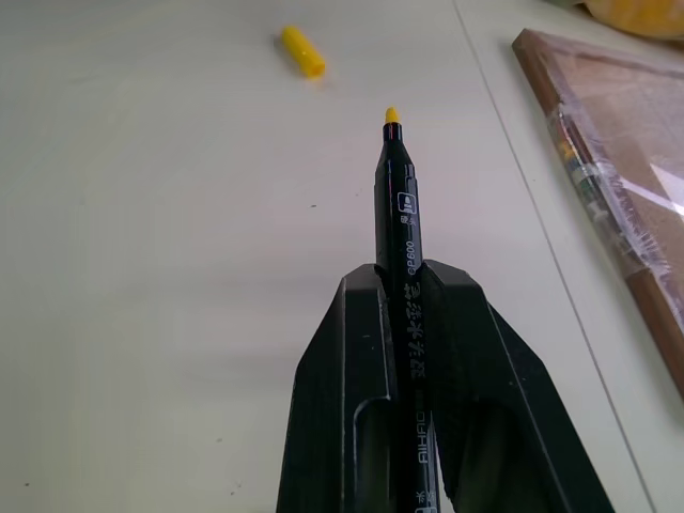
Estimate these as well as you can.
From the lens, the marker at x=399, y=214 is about 98 millimetres away.
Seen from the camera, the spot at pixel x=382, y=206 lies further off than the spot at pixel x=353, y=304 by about 27 millimetres.
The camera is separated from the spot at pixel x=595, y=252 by 265 millimetres.
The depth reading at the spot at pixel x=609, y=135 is 310 millimetres.
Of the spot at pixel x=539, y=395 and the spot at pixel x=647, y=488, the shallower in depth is the spot at pixel x=539, y=395.
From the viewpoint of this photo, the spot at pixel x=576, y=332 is 228 millimetres away.
